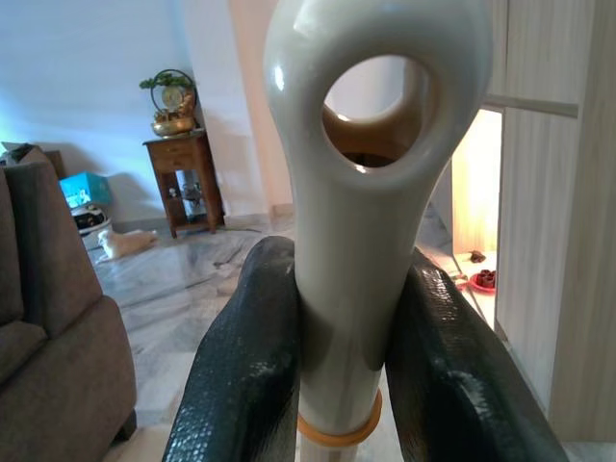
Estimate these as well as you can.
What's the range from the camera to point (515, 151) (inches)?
39.2 in

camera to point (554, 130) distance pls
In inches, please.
31.1 in

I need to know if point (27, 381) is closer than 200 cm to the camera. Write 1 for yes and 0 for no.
1

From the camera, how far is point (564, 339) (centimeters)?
82.4 cm

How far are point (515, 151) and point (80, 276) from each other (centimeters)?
111.4 cm

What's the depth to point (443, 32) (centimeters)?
8.6 cm

